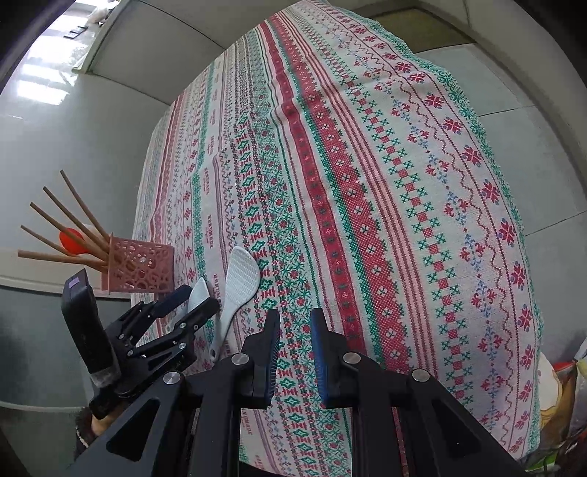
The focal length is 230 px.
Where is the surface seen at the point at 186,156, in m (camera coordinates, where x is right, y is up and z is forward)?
(-0.189, 0.177, 0.333)

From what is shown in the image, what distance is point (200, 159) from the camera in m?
0.300

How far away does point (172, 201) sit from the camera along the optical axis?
318mm

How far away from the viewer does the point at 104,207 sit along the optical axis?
517mm

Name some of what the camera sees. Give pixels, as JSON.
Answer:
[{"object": "glossy floor", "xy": [44, 84]}]

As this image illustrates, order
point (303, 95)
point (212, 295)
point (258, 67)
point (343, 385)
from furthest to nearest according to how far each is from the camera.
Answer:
point (258, 67) → point (212, 295) → point (303, 95) → point (343, 385)

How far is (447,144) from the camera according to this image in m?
0.121

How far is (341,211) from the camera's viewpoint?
167 millimetres

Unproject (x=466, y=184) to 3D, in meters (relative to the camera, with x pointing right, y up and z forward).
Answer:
(0.116, 0.050, 0.115)

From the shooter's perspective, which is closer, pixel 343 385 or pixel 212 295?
pixel 343 385

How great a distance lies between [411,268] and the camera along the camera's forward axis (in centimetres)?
13.5

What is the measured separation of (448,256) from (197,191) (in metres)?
0.296

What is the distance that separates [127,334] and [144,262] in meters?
0.109

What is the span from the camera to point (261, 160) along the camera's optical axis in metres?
0.219

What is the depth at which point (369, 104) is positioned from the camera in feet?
0.507

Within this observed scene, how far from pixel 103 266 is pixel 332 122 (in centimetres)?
33.2

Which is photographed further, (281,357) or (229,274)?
(229,274)

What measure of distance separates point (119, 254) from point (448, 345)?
34.6 cm
